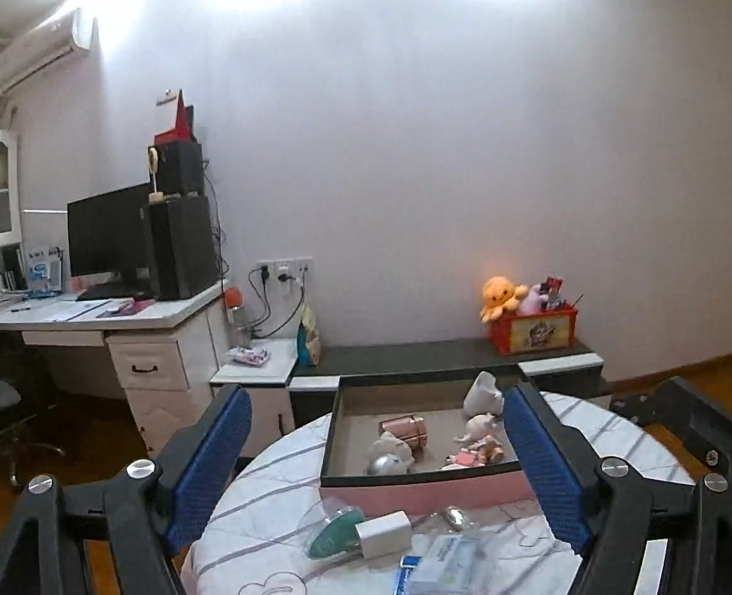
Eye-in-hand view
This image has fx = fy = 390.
[request] What's the distance to the pink-sided tray at (421, 491) from the camera position? No need to be exact.
[reply] 350 millimetres
[request] Which is farther away in this picture, the desk at (86, 311) or the rose-gold cup at (405, 428)?
[reply] the desk
[request] Is it more than 100 millimetres from the camera to the white charger at (383, 532)?
[reply] yes
[request] Which is at less depth: pixel (185, 324) or pixel (493, 313)?
[reply] pixel (185, 324)
[request] Is the striped tablecloth at (320, 583) nearer to the camera than the white pitcher at (481, 393), or the other way round?
[reply] the striped tablecloth
[request] How far is it from the striped tablecloth at (320, 583) over to pixel (97, 559)? No need to be exact.
[reply] 1202 millimetres
[request] Which is nearer to the camera, would you say: the doll at (478, 428) or pixel (98, 549)?
[reply] the doll at (478, 428)
